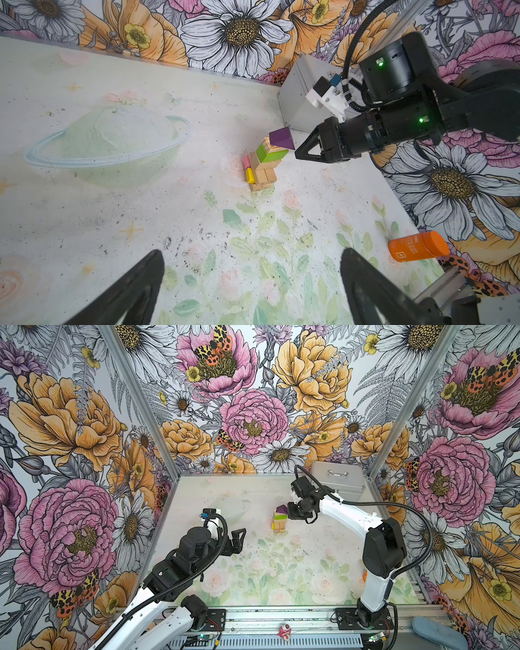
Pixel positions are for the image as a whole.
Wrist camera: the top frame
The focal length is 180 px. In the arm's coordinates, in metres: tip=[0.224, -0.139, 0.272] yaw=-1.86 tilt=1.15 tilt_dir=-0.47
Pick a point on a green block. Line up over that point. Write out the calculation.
Green block: pixel (269, 157)
Going straight down, the gripper lands at: (189, 291)
Gap right in the picture: about 0.107 m
Gap up in the picture: about 0.209 m
Picture right, in the arm's axes = (cos(yaw), sin(yaw)) = (cos(-1.86), sin(-1.86)) = (-0.285, -0.958)
Picture up, in the arm's axes = (-sin(yaw), cos(yaw)) = (0.958, -0.285)
Move = gap right * picture right + gap up * picture up = 0.107 * (-0.285, -0.958) + 0.209 * (0.958, -0.285) = (0.170, -0.162) m
New position = tip + move = (0.224, -0.139) + (0.170, -0.162) = (0.394, -0.301) m
Distance to move = sqrt(0.170^2 + (-0.162)^2) = 0.235 m
Lined up to begin with (within 0.02 m)? 0.235 >= 0.02, so no
